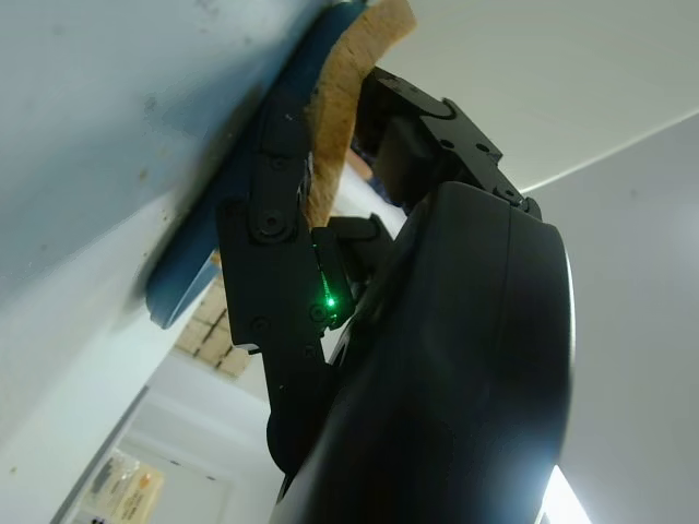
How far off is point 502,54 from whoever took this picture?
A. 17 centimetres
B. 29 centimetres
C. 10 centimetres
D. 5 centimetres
A

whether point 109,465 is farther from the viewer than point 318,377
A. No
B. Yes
B

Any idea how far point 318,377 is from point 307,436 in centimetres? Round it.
1 centimetre

